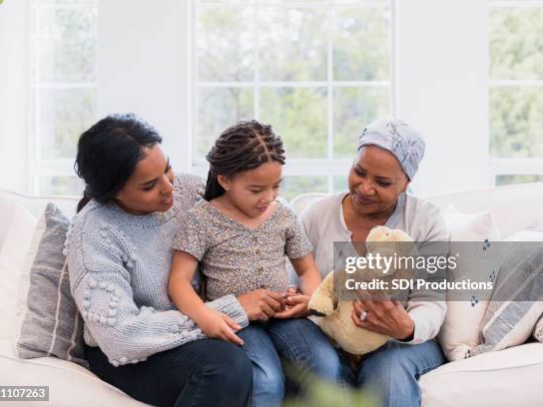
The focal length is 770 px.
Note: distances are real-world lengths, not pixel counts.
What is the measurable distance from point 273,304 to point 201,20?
2061mm

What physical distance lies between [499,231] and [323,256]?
0.67 meters

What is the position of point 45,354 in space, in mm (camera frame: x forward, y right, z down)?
(2121, -625, 418)

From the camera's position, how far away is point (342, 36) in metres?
3.74

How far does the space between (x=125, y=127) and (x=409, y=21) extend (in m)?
1.87

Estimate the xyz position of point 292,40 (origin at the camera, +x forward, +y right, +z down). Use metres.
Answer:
(3.75, 0.11, -0.80)

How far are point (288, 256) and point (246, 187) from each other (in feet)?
0.91

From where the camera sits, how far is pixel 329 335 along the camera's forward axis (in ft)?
6.92

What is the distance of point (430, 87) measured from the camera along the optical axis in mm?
3542

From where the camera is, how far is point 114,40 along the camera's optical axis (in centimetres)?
362

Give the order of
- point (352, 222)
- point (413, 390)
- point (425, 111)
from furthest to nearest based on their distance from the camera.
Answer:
point (425, 111) > point (352, 222) > point (413, 390)

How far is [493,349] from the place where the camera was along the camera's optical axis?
7.18 ft

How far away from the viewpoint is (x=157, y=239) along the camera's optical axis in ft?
7.14

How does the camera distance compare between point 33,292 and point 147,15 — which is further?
point 147,15

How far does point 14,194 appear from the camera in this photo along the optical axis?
2.77 meters

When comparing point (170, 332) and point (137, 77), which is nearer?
point (170, 332)

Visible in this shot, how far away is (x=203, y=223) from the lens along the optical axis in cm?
216

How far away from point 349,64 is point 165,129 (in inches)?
37.5

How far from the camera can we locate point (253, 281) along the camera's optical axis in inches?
84.8

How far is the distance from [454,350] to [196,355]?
0.78m

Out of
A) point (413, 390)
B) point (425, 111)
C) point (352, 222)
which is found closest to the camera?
point (413, 390)

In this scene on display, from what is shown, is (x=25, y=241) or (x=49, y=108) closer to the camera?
(x=25, y=241)

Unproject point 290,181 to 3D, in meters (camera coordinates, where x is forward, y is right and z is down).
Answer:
(3.76, 0.10, -0.11)
